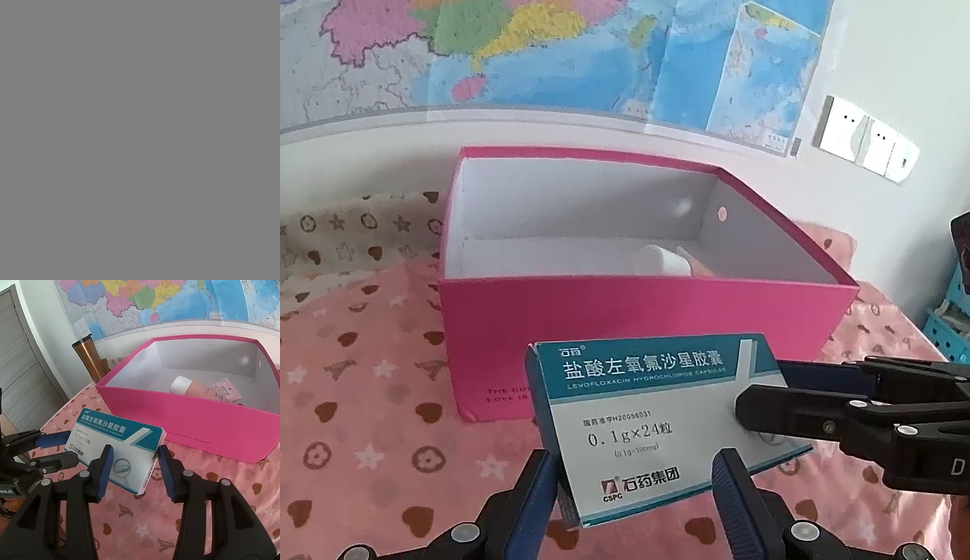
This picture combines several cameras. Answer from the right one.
Question: Hey, which is nearer the camera, the spot at pixel [602, 348] or the open pink box located at [635, 319]?
Answer: the spot at pixel [602, 348]

Question: How far is the open pink box located at [635, 319] located from the pink patterned bed located at [320, 483]? Round it. Spell it out.
Answer: twenty-one centimetres

Question: How far from the camera would you say the pink patterned bed located at [320, 483] is? Round it. Spell it out.
Answer: fifteen centimetres

Question: At what distance from the camera does the spot at pixel [323, 348] appear? Round it. Spell it out.
Answer: twenty-four centimetres

